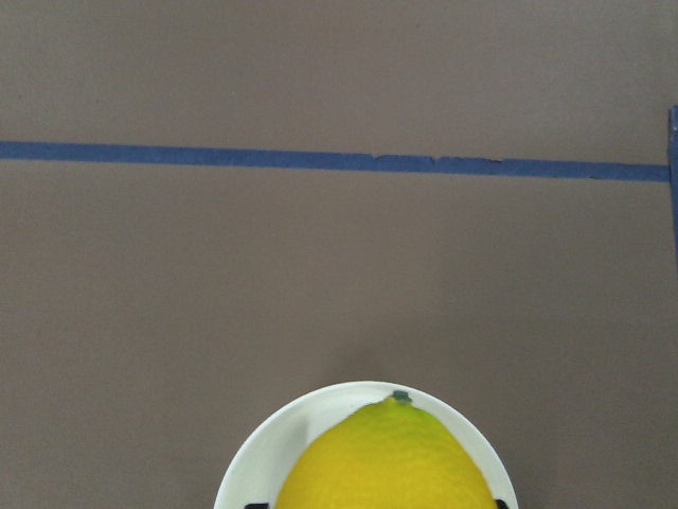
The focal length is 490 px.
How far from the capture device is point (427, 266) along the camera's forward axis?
0.833 feet

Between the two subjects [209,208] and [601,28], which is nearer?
[209,208]

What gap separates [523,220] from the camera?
259mm

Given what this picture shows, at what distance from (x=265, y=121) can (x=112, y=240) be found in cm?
9.9

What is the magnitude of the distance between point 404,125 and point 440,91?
28 millimetres

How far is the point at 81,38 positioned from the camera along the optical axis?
0.867 feet

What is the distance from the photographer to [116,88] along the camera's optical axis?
261mm

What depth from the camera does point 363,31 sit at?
0.272 metres

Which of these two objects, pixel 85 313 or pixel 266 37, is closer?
pixel 85 313

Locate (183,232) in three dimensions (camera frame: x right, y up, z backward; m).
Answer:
(-0.079, 0.013, -0.251)

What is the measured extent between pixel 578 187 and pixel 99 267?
25.3 centimetres

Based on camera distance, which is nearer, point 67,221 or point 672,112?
point 67,221

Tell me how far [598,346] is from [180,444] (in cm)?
21.3

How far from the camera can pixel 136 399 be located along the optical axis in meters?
0.238

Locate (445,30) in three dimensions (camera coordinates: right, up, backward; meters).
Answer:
(0.059, 0.126, -0.274)

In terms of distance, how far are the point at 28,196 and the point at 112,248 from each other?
0.052 meters

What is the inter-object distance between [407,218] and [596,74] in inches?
5.37

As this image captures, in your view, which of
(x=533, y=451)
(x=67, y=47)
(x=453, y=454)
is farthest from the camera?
(x=67, y=47)

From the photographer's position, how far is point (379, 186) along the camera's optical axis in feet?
0.850

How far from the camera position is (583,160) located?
26.6cm

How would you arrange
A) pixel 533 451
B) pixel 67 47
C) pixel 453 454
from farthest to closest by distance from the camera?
1. pixel 67 47
2. pixel 533 451
3. pixel 453 454

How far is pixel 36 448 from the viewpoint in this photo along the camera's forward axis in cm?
23.3

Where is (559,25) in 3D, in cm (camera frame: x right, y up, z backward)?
(12.4, 13.1, -27.7)
